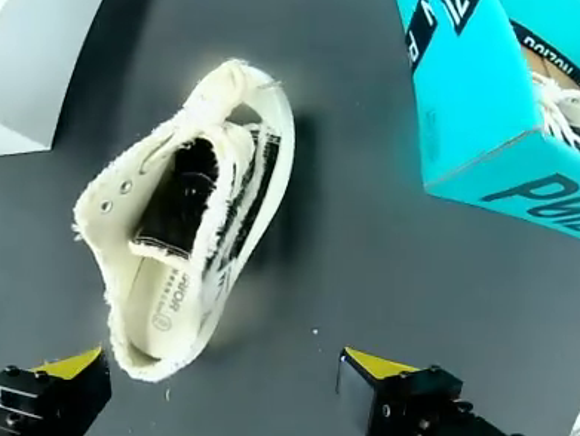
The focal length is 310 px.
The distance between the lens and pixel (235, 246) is 0.201 meters.
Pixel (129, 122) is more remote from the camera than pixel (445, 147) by 0.043 meters.
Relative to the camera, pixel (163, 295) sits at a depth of 0.225 meters.
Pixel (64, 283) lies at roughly 0.243 meters from the camera.
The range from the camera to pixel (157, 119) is 0.272 meters.
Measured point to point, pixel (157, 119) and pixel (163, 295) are 0.167 meters apart.
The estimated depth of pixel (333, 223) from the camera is 0.265 meters.
